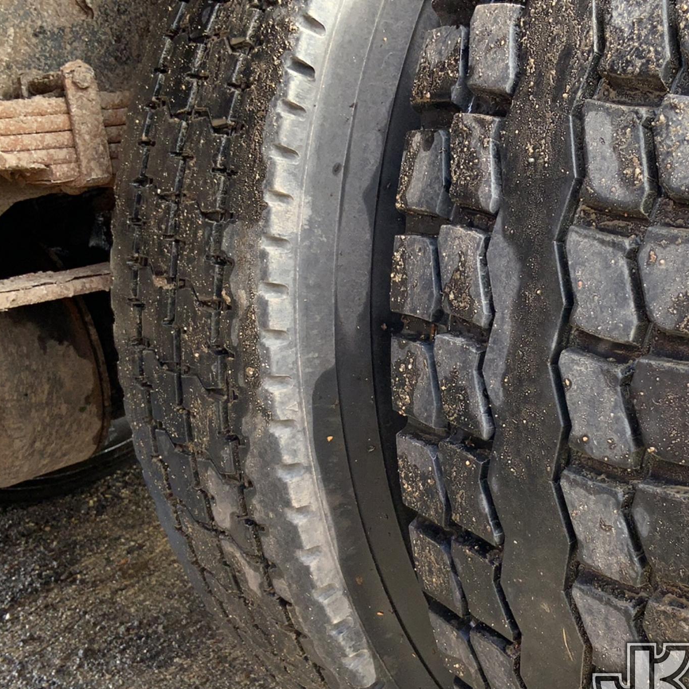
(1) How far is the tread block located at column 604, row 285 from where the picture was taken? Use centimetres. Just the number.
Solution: 55.0
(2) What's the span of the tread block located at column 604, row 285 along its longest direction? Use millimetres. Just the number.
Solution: 50
